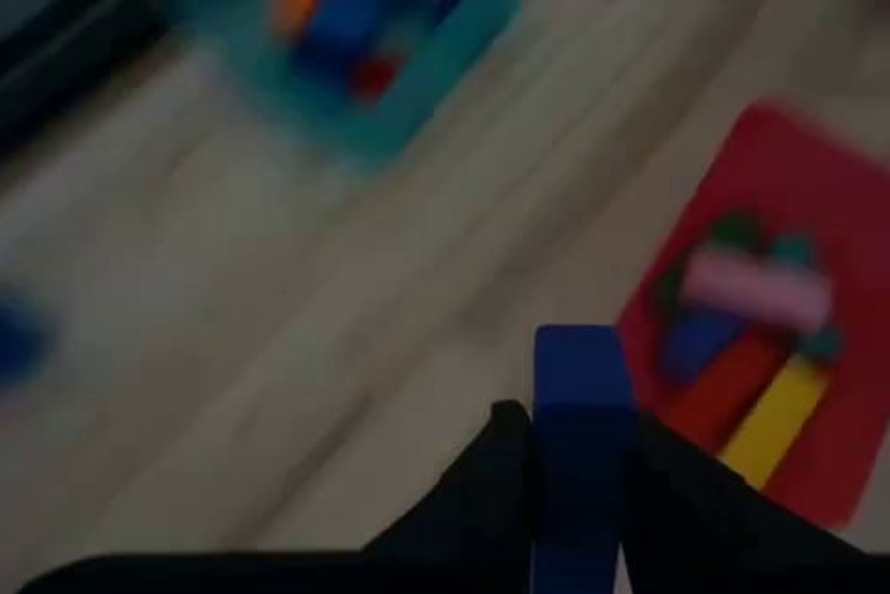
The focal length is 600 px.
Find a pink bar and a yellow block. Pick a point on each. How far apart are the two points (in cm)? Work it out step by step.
Pink bar: pixel (776, 295), depth ~ 30.8 cm
Yellow block: pixel (753, 453), depth ~ 29.8 cm
Difference across the image ~ 8.2 cm
Depth difference = 30.8 - 29.8 = 1.0 cm
Distance = sqrt(difference across the image**2 + depth difference**2) = sqrt(8.2**2 + 1.0**2) = 8.3 cm
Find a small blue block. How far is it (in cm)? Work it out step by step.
Location: (708, 330)
Opposite edges: (664, 374), (724, 311)
Apparent size = sqrt((724 - 664)**2 + (374 - 311)**2) = 87 px
Actual size ~ 4.7 cm
Depth = focal length * actual size / apparent size = 600 * 4.7 / 87 = 32.4 cm
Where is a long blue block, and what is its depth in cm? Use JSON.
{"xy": [585, 411], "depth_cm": 8.5}
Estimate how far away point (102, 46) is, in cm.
33.5
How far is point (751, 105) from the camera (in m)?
0.378
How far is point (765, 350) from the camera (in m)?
0.317
